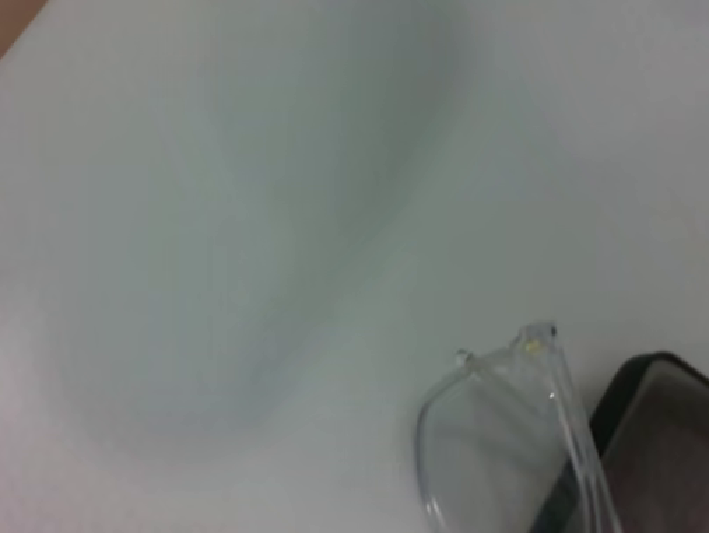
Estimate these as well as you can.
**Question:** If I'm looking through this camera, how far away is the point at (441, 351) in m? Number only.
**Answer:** 0.246

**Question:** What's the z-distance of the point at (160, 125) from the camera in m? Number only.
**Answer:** 0.235

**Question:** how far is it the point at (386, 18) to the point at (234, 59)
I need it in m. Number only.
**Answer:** 0.049

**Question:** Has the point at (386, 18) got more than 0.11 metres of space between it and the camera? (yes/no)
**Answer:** yes

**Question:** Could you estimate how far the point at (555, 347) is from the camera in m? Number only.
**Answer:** 0.256

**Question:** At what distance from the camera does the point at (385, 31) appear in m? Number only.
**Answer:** 0.257

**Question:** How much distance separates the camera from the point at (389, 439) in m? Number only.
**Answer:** 0.239

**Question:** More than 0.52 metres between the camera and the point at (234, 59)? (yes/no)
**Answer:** no

